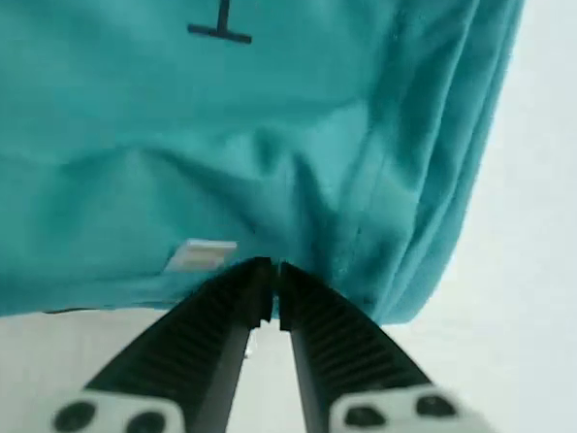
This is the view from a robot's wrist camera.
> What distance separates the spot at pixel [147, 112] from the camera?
135 mm
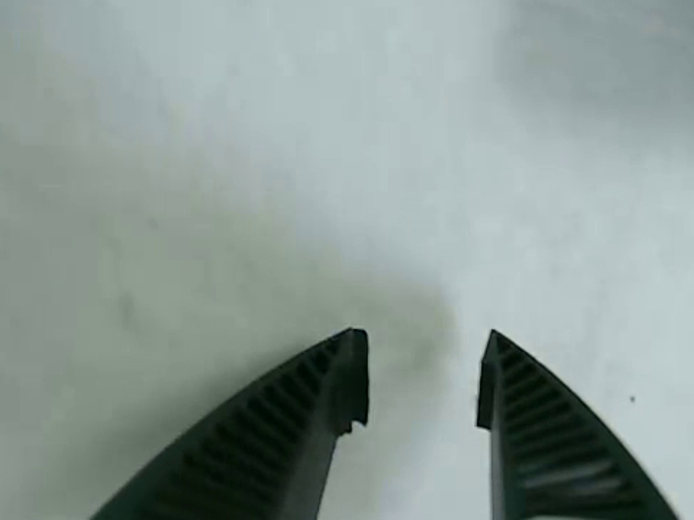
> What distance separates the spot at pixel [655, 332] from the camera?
141 mm
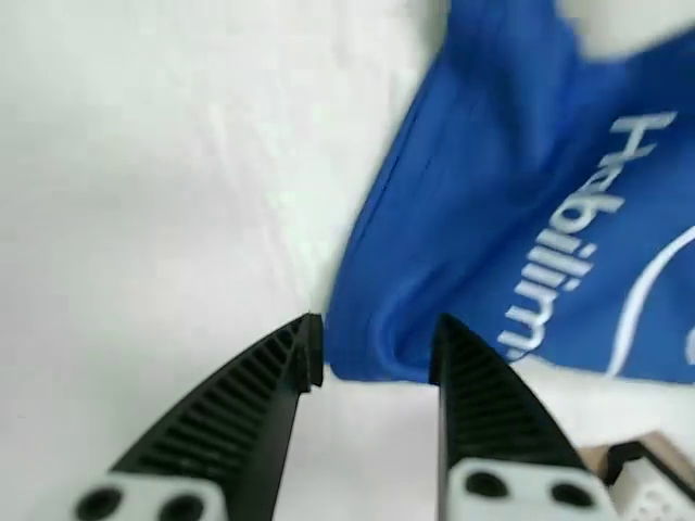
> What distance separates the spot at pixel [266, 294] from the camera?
217 mm
